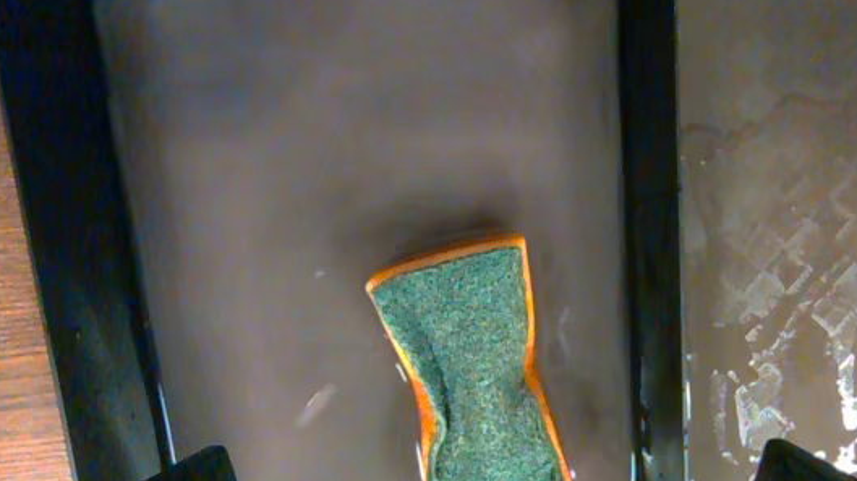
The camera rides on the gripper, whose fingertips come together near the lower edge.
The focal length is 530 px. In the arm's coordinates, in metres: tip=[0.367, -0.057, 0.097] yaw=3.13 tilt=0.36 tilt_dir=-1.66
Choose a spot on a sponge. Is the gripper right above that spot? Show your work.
Sponge: at (451, 298)
Going straight down, the gripper lands at: (491, 366)
Offset right in the image ~ -0.013 m
Offset up in the image ~ 0.022 m
Image right, in the arm's axes = (cos(yaw), sin(yaw)) = (cos(3.13), sin(3.13)) = (-1.000, 0.012)
Image up, in the arm's axes = (-sin(yaw), cos(yaw)) = (-0.012, -1.000)
Move = offset right * image right + offset up * image up = -0.013 * (-1.000, 0.012) + 0.022 * (-0.012, -1.000) = (0.013, -0.022) m
Goal = tip + move = (0.367, -0.057) + (0.013, -0.022) = (0.380, -0.079) m
Distance to move = sqrt(0.013**2 + (-0.022)**2) = 0.026 m
Lined up (within 0.02 m)? 0.026 >= 0.02, so no
